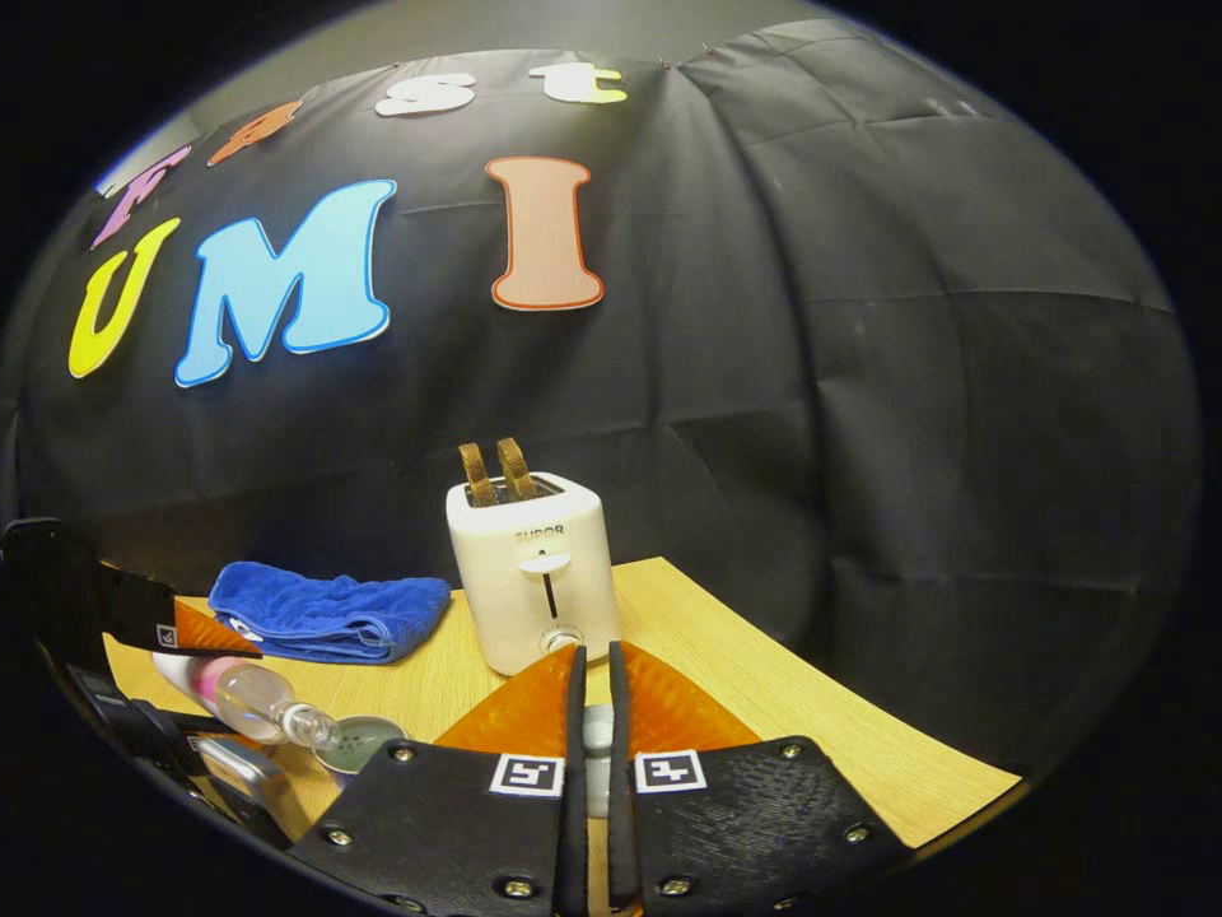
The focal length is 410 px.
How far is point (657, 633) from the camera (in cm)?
35.5
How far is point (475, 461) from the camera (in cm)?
35.5
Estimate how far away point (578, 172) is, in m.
0.495
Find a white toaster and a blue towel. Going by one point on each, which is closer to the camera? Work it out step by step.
White toaster: at (531, 543), depth ≈ 28.2 cm
Blue towel: at (339, 619), depth ≈ 33.5 cm
Depths: 28.2 < 33.5
Closer: white toaster
